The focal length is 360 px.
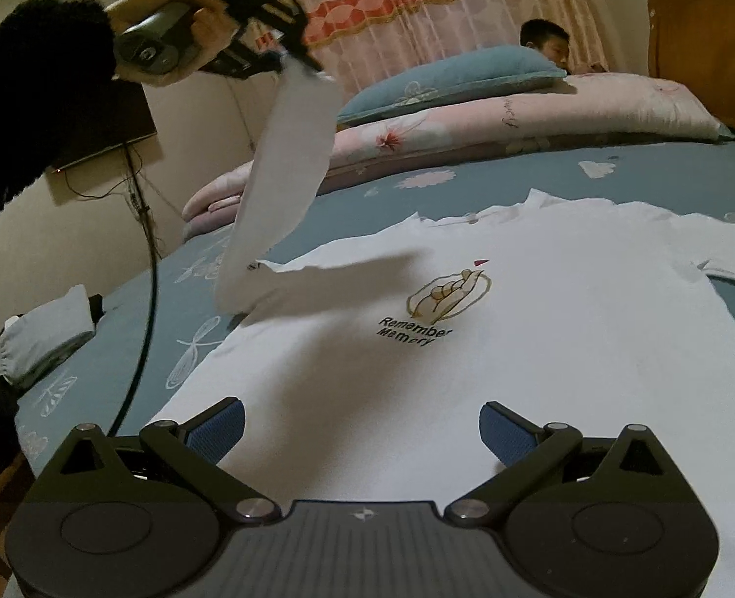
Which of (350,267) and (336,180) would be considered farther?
(336,180)

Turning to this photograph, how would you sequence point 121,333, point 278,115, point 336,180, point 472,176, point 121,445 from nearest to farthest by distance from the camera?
point 121,445 < point 278,115 < point 121,333 < point 472,176 < point 336,180

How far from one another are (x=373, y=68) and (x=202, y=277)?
221.4 centimetres

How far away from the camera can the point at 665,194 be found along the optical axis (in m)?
0.36

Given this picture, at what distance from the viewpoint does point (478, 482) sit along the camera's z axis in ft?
0.49

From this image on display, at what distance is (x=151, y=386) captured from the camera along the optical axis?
351 millimetres

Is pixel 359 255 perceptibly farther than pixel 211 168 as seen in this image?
No

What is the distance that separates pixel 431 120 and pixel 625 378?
86.9cm

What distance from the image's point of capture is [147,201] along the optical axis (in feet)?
5.86

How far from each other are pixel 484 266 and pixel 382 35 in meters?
2.47

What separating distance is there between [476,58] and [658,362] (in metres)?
0.96

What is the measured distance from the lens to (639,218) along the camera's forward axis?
0.32 meters

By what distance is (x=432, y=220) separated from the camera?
1.714 feet

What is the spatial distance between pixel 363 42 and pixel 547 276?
101.23 inches

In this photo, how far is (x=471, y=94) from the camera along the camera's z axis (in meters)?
0.83

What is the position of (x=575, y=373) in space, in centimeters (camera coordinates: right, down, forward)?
(12.1, 4.1, 18.4)

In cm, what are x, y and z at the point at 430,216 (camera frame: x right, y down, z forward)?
(9.5, -12.6, 54.2)

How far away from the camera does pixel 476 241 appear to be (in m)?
0.40

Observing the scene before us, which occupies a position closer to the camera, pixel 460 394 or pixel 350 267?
pixel 460 394

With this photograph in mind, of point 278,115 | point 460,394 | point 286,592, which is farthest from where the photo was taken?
point 278,115

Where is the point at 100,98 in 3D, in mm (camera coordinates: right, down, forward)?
(-1457, -1137, 1370)

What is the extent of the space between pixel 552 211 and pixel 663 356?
11.03 inches

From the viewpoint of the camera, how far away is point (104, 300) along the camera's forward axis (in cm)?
102.5
